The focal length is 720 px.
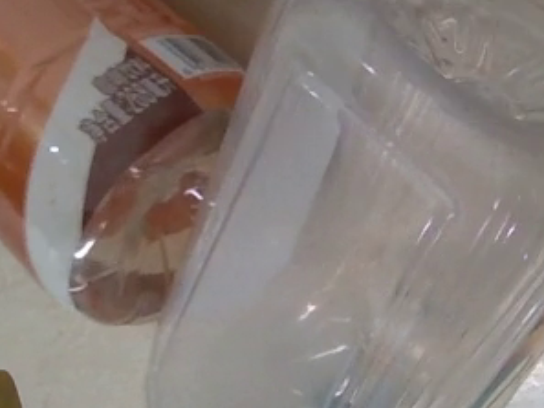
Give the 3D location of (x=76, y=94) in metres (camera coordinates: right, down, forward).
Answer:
(-0.034, -0.020, 0.132)

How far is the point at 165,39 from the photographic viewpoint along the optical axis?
140 millimetres

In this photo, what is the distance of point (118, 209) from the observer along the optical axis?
0.421 ft

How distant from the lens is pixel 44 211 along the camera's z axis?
131mm

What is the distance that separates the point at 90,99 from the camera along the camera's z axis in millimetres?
131

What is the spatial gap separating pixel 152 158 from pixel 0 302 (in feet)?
0.494

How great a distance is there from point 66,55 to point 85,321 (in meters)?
0.119

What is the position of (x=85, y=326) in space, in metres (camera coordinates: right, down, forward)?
(-0.056, 0.037, 0.235)

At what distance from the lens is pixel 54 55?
136 mm

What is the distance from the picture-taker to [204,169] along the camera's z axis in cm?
13.3

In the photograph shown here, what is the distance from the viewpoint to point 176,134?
127 millimetres

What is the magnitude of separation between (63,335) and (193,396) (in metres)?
0.119

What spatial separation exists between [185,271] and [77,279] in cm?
1.9

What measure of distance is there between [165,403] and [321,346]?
0.040 meters

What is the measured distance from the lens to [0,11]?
0.466ft

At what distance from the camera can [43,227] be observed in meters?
0.132

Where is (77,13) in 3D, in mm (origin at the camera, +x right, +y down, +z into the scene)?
(-36, -36, 140)

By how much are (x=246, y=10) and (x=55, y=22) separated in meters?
0.048
